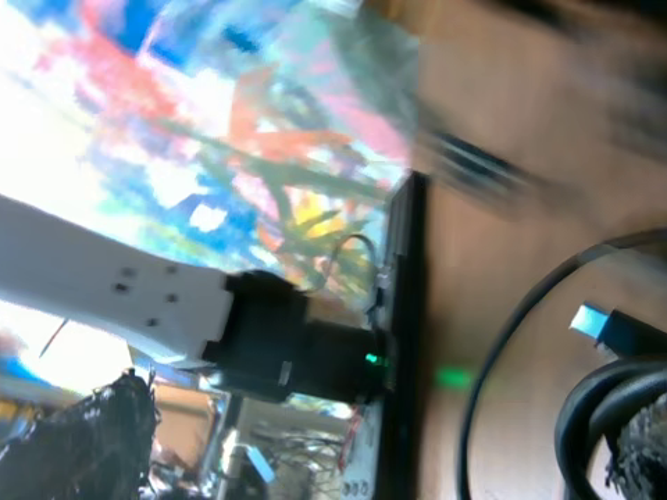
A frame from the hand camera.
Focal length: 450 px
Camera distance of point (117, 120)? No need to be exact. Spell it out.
One hundred three centimetres.

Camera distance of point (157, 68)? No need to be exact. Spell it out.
Eighty-nine centimetres.

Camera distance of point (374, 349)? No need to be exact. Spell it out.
Thirty-six centimetres.

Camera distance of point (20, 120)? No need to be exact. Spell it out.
One hundred ten centimetres.

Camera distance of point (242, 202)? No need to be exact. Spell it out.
One hundred twenty-one centimetres.

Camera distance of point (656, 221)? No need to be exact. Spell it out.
Seventeen centimetres.

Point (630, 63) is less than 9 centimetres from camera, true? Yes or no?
No.

